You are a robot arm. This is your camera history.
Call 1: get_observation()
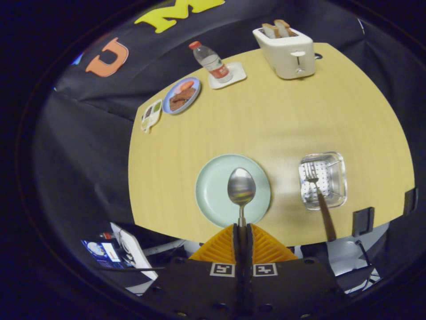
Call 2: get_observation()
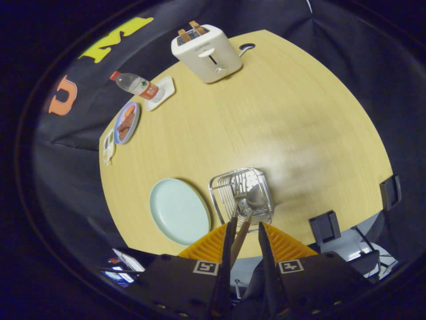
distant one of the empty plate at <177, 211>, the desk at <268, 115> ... The empty plate.
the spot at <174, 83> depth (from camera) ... 0.436 m.
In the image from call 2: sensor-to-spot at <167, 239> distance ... 0.369 m.
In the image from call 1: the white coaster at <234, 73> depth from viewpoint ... 0.435 m.
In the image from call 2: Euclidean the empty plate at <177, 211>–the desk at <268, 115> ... 0.346 m.
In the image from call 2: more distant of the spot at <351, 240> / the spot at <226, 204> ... The spot at <351, 240>.
